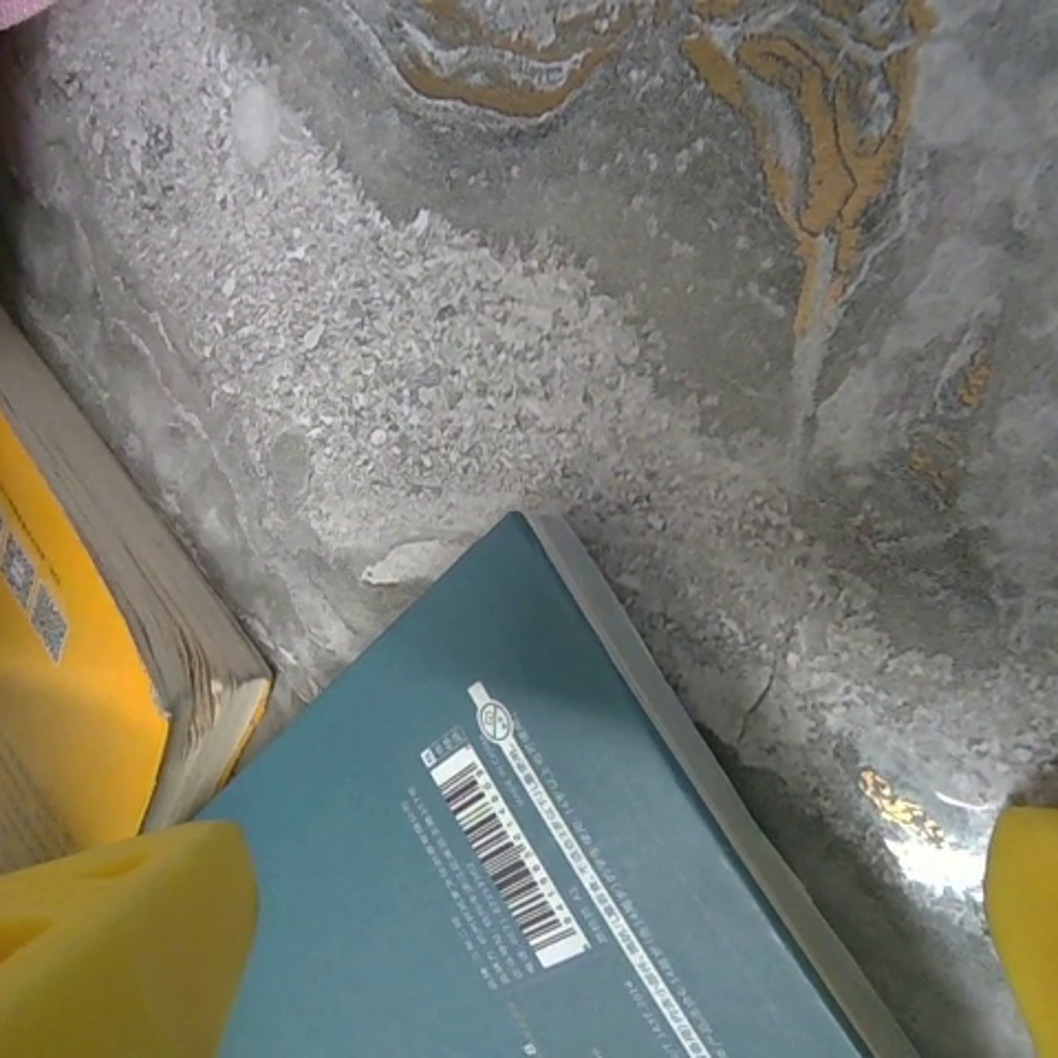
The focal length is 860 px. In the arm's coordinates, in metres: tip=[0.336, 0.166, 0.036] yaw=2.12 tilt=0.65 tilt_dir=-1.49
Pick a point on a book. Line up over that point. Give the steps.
Book: at (512, 860)
Spot straight below the gripper: (656, 826)
Error right in the picture ≈ -0.022 m
Error up in the picture ≈ -0.011 m
Picture right, in the arm's axes = (cos(yaw), sin(yaw)) = (cos(2.12), sin(2.12)) = (-0.522, 0.853)
Picture up, in the arm's axes = (-sin(yaw), cos(yaw)) = (-0.853, -0.522)
Move = error right × picture right + error up × picture up = -0.022 × (-0.522, 0.853) + (-0.011) × (-0.853, -0.522) = (0.021, -0.013) m
New position = tip + move = (0.336, 0.166) + (0.021, -0.013) = (0.357, 0.153) m
Length of the move = √(0.021² + (-0.013)²) = 0.025 m
Lined up already (within 0.02 m)? 0.025 ≥ 0.02, so no
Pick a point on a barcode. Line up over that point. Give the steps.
Barcode: at (547, 924)
Spot straight below the gripper: (656, 826)
Error right in the picture ≈ -0.016 m
Error up in the picture ≈ -0.018 m
Picture right, in the arm's axes = (cos(yaw), sin(yaw)) = (cos(2.12), sin(2.12)) = (-0.522, 0.853)
Picture up, in the arm's axes = (-sin(yaw), cos(yaw)) = (-0.853, -0.522)
Move = error right × picture right + error up × picture up = -0.016 × (-0.522, 0.853) + (-0.018) × (-0.853, -0.522) = (0.024, -0.004) m
New position = tip + move = (0.336, 0.166) + (0.024, -0.004) = (0.360, 0.162) m
Length of the move = √(0.024² + (-0.004)²) = 0.024 m
Lined up already (within 0.02 m)? 0.024 ≥ 0.02, so no
